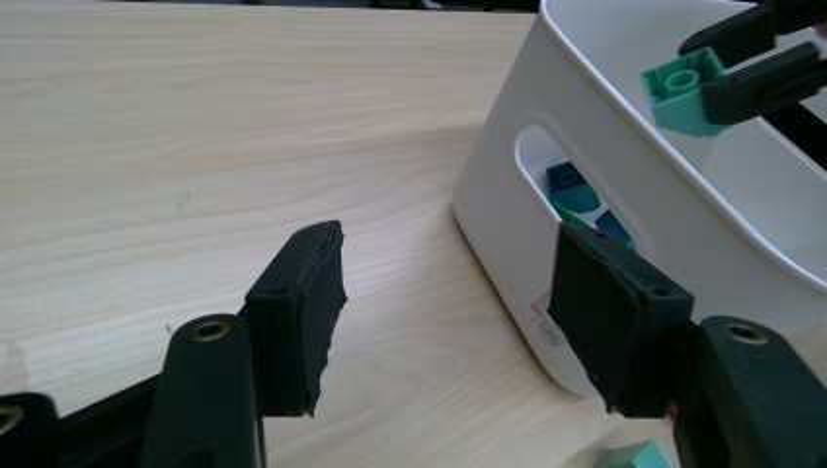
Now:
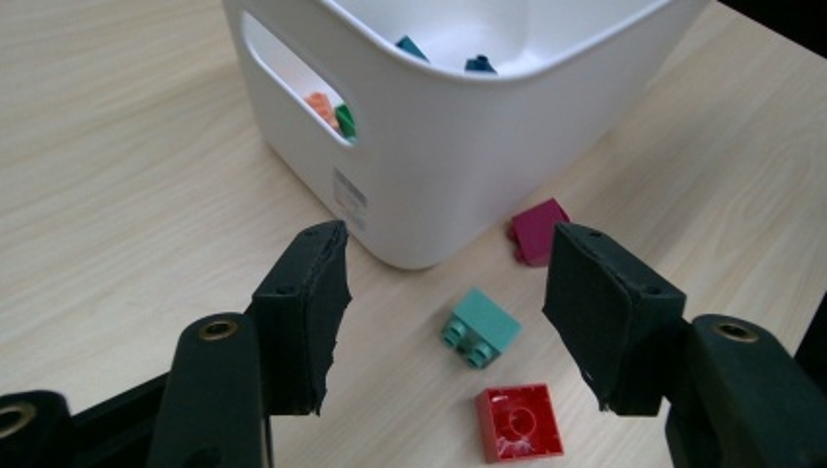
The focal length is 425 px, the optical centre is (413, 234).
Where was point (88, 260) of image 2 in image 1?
hidden
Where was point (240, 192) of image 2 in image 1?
[421, 259]
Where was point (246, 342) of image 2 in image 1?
on the gripper
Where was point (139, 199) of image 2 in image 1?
hidden
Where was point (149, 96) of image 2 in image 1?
[352, 141]
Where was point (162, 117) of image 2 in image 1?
[361, 165]
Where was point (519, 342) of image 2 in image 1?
out of view
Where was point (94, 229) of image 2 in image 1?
hidden
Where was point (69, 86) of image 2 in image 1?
[287, 112]
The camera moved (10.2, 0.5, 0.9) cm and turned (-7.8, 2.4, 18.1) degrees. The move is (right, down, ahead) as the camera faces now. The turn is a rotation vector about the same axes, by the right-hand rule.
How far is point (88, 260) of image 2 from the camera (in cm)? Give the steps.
Match in image 1: hidden, so can't triangulate
Depth ≈ 23.1 cm
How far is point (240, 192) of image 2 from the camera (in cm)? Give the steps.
Match in image 1: (421, 259)
Lens distortion: small
With the camera's turn undone = (421, 259) rotated by (7.8, -2.4, -18.1) degrees = (402, 201)
Disparity in x = 402 - 240 = 162 px
Pixels from centre = 402 - 413 = -11 px
Depth = (focal length * move right - pixels from centre * move ahead) / disparity = (425 * 10.2 - (-11) * 0.9) / 162 = (4335 - (-9.9)) / 162 = 4344.9 / 162 = 26.8 cm
